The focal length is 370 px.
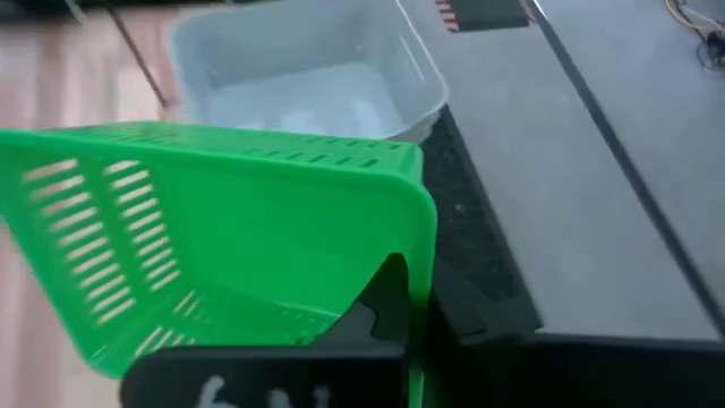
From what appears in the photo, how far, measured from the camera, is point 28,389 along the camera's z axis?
1.053ft

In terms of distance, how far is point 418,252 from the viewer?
0.077m

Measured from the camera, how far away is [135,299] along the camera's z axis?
169mm

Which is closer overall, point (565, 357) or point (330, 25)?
point (565, 357)

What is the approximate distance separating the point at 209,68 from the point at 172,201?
0.699 feet

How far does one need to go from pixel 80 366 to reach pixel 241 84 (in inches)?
12.06

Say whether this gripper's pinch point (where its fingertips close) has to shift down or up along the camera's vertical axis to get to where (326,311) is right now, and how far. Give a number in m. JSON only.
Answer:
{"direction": "down", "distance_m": 0.034}

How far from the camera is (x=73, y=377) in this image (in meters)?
0.328

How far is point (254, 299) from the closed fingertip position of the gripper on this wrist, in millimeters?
104

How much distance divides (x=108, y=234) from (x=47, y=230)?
2.2 cm

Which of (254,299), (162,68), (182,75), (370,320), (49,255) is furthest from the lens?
(162,68)

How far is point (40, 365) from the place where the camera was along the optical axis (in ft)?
1.079

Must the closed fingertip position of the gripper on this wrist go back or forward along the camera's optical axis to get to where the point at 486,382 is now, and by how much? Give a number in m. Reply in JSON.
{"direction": "back", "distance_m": 0.058}

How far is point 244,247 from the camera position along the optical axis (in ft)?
0.574

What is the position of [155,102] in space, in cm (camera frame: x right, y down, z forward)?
(-26.3, -13.0, 45.9)

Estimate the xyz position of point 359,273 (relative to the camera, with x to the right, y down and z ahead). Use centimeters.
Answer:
(-0.2, 3.1, 16.6)

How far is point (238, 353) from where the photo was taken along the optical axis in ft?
0.113

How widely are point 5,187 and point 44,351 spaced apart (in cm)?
29.9

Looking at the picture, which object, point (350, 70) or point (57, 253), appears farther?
point (350, 70)

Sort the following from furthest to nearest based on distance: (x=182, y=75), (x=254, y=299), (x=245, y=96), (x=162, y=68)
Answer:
(x=162, y=68) > (x=245, y=96) > (x=182, y=75) > (x=254, y=299)

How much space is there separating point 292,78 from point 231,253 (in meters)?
0.258

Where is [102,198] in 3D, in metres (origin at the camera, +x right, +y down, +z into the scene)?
(-0.113, -0.003, 0.156)

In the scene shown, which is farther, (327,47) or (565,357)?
(327,47)

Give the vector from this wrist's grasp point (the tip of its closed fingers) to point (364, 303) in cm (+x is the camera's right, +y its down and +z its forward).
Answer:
(-1.0, 0.1, -3.7)

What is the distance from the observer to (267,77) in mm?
374

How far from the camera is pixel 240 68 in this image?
352 mm

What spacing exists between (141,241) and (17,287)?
30.1 cm
